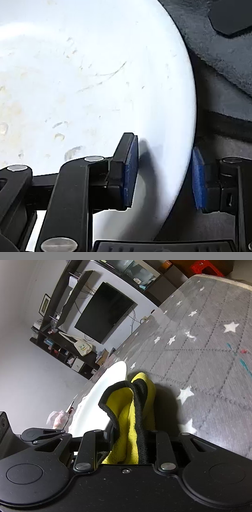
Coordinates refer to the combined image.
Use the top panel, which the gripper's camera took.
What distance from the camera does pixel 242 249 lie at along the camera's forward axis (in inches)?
2.53

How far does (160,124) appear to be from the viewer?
0.472 feet

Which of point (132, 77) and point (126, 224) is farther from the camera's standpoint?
point (132, 77)

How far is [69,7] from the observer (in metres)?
0.192

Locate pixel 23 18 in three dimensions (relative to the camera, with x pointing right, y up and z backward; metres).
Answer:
(-0.064, 0.064, -0.205)

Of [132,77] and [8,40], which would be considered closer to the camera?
[132,77]

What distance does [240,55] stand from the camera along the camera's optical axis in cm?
16.1

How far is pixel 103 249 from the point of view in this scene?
6.6 cm

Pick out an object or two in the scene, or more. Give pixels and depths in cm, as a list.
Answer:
- white bowl (23,71): 19.8 cm

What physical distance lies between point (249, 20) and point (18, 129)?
5.14 inches

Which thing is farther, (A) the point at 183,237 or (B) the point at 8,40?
(B) the point at 8,40

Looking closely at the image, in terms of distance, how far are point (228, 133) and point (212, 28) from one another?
5.4cm

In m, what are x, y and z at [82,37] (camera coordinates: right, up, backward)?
(-0.025, 0.048, -0.192)

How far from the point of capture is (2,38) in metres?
0.208

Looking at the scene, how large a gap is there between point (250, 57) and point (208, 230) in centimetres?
8.4

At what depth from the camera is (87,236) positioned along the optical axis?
71 mm

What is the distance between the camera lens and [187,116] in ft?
0.450

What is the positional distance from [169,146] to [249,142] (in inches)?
2.35
